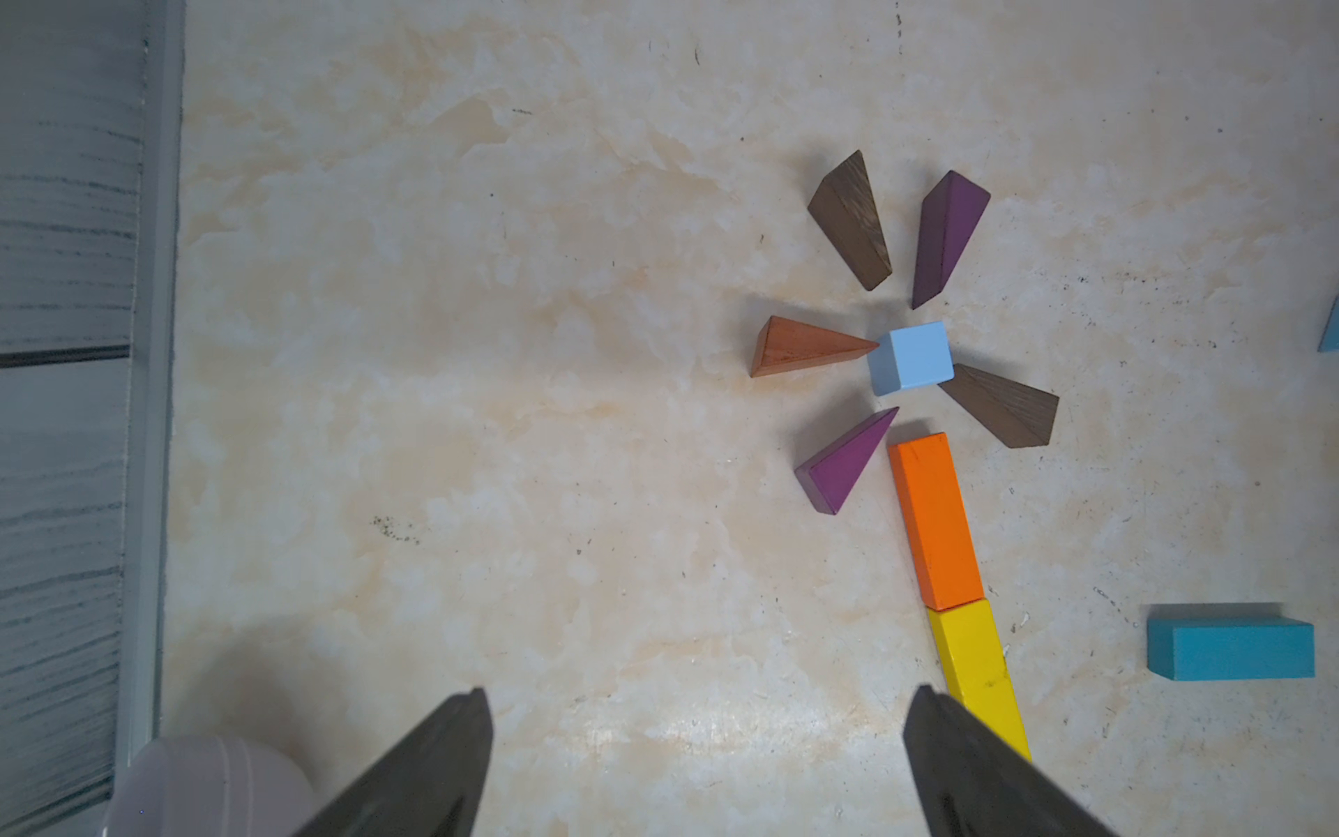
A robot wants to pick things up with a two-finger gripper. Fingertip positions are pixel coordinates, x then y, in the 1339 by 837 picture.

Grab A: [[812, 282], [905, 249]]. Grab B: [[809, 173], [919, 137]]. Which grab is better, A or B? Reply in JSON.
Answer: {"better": "A", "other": "slips"}

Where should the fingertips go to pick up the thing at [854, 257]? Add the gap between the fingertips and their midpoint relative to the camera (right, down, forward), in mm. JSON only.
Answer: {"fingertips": [[780, 236], [892, 200]], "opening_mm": 68, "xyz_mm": [85, -119, 264]}

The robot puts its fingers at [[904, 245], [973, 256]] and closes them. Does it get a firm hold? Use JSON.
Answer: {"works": true}

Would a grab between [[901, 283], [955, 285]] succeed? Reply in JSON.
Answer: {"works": true}

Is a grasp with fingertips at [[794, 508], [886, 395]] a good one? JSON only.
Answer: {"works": false, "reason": "blocked"}

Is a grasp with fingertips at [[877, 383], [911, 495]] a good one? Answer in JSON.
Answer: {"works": false, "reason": "blocked"}

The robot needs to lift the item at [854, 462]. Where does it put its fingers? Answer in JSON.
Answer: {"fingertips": [[808, 428], [868, 474]]}

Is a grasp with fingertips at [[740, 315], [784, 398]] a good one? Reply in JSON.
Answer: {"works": true}

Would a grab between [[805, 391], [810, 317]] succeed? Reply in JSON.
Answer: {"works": true}

